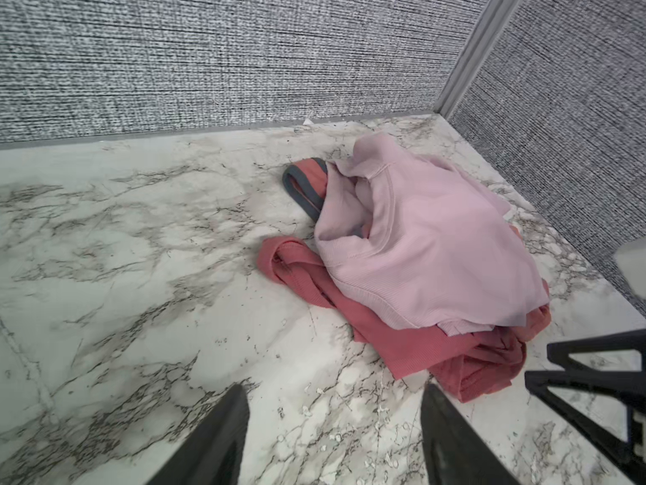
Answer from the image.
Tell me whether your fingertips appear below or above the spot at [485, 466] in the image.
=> In the image, the fingertips are above the spot at [485, 466].
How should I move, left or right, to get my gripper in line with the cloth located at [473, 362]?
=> Right, as far as I can tell.
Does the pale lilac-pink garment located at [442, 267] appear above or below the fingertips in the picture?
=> The pale lilac-pink garment located at [442, 267] appears above the fingertips in the picture.
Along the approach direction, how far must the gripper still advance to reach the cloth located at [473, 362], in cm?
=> Approximately 14.4 cm.
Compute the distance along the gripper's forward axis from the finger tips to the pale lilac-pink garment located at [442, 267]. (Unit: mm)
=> I'd say 181 mm.
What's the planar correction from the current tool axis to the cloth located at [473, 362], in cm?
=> Aligning the claw with the cloth located at [473, 362] in gripper coordinates takes 14.8 cm to the right and 15.0 cm down.
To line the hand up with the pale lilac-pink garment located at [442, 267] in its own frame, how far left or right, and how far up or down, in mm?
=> It's 115 mm to the right and 66 mm down.
